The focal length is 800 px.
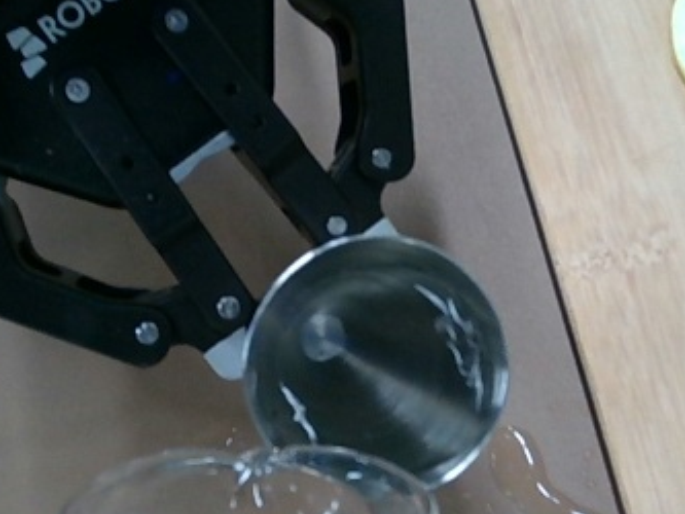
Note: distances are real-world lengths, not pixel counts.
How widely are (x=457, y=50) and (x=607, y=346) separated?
0.405 feet

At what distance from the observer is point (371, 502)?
5.75 inches

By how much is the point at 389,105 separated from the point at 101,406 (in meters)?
0.190

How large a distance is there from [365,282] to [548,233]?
4.28 inches

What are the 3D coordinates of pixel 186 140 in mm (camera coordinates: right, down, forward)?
(-32, -24, 164)

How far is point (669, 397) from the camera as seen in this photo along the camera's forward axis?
0.227 meters

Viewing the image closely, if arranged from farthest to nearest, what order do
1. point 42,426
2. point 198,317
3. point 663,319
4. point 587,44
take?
1. point 42,426
2. point 587,44
3. point 663,319
4. point 198,317

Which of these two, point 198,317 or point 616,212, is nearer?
point 198,317

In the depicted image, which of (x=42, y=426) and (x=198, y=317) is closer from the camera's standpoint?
(x=198, y=317)

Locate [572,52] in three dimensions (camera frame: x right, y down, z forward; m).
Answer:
(0.075, -0.066, 0.260)

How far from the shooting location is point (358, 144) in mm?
174

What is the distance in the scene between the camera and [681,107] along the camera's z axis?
24.5 cm

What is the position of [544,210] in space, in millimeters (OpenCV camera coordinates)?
(63, -14, 252)

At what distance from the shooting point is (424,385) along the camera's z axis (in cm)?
16.3

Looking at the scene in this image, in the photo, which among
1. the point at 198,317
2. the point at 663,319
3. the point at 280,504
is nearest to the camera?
the point at 280,504

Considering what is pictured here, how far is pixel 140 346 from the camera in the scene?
0.172 meters

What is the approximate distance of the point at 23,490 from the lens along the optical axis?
308 millimetres

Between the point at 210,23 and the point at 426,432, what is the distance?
0.093m

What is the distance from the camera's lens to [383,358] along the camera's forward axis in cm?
16.4

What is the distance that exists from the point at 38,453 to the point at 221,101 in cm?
20.7

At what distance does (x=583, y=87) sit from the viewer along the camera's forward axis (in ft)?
0.841

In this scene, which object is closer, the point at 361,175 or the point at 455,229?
the point at 361,175

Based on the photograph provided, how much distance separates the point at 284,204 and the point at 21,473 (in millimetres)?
206
